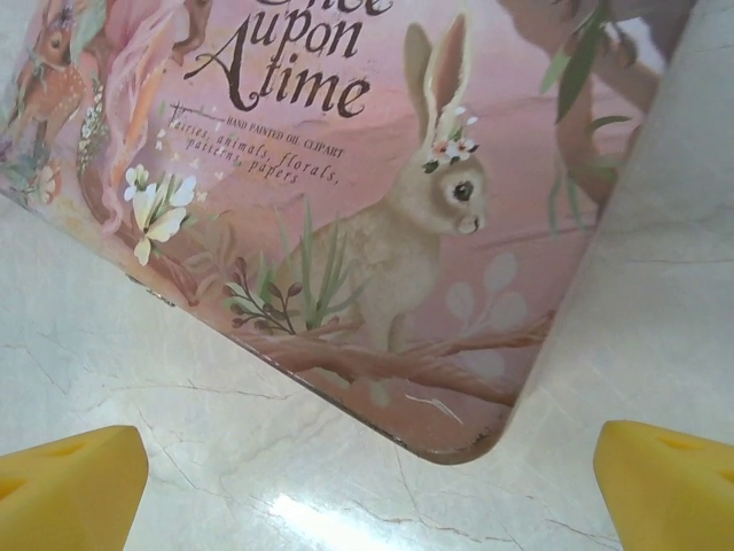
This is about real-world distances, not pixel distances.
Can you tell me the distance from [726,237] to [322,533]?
0.193m

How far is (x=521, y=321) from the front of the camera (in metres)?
0.093

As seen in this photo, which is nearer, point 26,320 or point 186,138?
point 186,138

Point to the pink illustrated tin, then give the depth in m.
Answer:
(344, 195), 0.114 m

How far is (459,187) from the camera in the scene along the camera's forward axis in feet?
0.331

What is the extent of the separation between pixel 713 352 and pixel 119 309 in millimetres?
295

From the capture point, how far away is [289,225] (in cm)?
12.1

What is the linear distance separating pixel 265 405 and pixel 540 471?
126 mm

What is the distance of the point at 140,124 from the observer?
0.155 metres

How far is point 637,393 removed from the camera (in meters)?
0.153

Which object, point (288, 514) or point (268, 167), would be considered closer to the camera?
point (268, 167)

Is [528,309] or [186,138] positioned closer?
[528,309]

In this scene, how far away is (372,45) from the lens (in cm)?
11.6

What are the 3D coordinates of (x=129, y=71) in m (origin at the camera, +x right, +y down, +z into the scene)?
(-0.084, -0.074, 0.161)

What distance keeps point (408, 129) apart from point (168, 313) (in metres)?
0.201

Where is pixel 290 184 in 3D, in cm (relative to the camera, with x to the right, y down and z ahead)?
(-1.9, -2.5, 12.2)

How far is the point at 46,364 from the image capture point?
11.94 inches

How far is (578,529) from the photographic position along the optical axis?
15.5 centimetres
